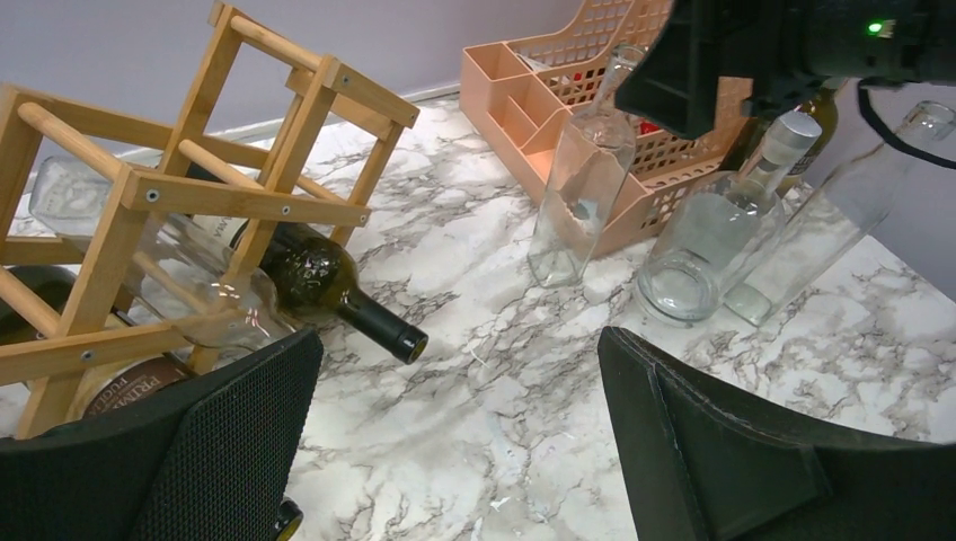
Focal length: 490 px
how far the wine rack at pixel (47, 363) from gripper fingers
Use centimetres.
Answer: approx 25.6 centimeters
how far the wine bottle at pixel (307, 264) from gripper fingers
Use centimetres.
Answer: approx 28.3 centimeters
